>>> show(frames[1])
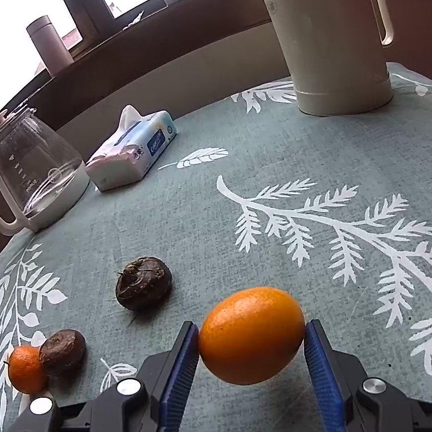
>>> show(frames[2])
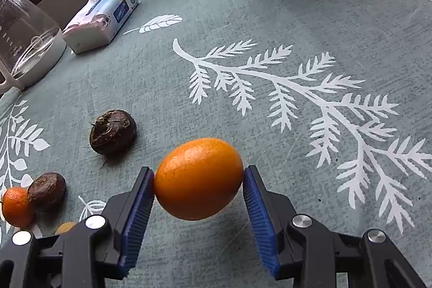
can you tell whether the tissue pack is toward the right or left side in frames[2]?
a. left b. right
a.

